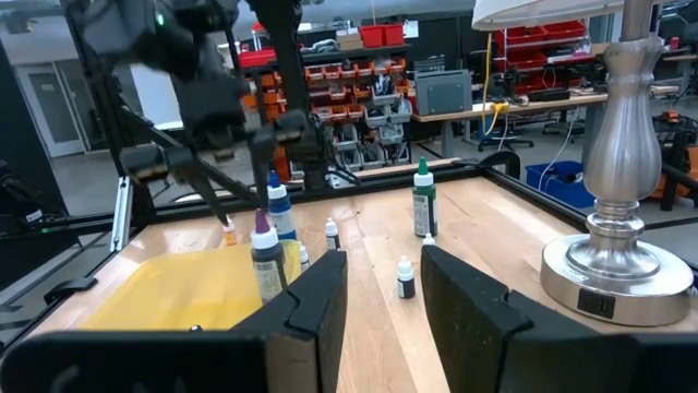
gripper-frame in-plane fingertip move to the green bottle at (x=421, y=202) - right: 9 cm / down: 13 cm
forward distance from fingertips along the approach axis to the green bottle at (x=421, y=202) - 38 cm
